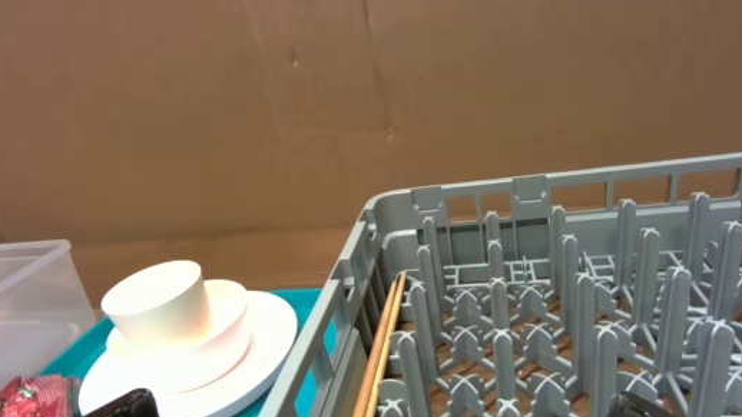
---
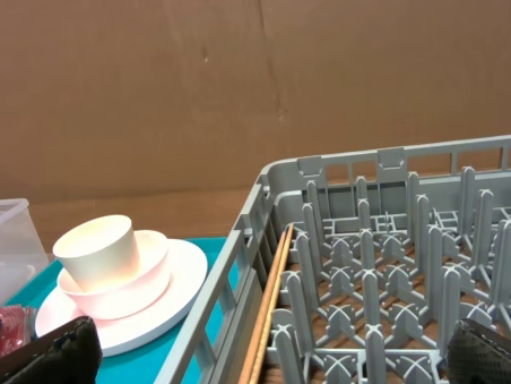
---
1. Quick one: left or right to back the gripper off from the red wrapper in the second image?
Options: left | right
right
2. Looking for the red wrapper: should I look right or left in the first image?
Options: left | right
left
